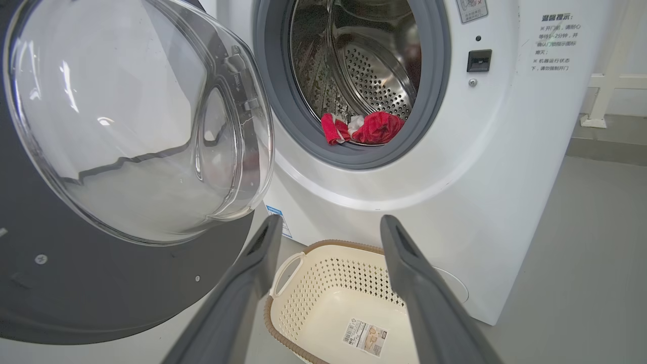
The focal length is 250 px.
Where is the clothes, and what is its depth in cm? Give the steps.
Position in the image: (364, 129)
Edge pixels: (366, 144), (390, 114)
Size in pixels = √((390 − 366)² + (144 − 114)²) = 38 px
True size ≈ 7.3 cm
Depth = focal length × true size / size in pixels = 250 × 7.3 / 38 = 48.0 cm
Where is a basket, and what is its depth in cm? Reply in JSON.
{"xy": [313, 298], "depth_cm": 57.3}
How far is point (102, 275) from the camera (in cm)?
20.4
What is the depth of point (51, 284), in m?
0.17
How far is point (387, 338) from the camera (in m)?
0.49
